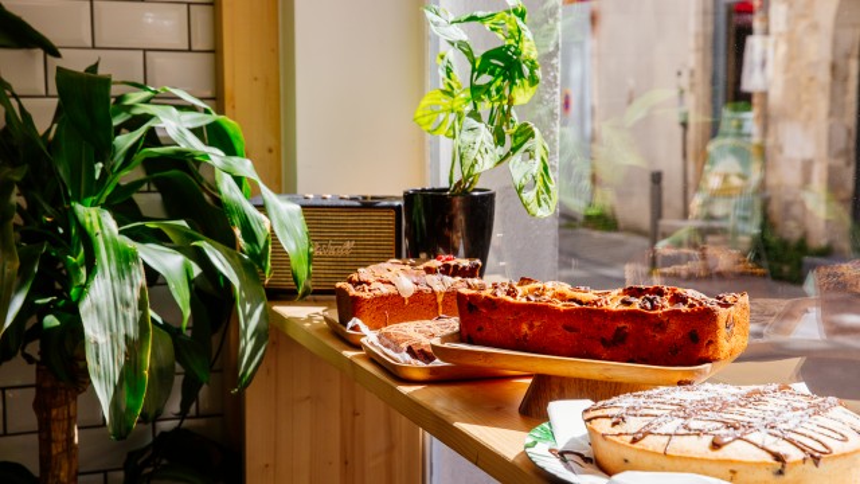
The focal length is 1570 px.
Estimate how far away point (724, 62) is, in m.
1.854
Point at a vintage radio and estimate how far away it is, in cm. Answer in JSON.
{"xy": [340, 238], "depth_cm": 234.5}
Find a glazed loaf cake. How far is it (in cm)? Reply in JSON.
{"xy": [605, 323], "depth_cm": 168.4}
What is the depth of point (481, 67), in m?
2.142
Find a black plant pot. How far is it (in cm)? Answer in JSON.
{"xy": [449, 223], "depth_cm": 217.7}
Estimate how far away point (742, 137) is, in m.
1.838
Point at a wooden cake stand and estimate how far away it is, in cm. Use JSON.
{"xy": [569, 374], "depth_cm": 167.8}
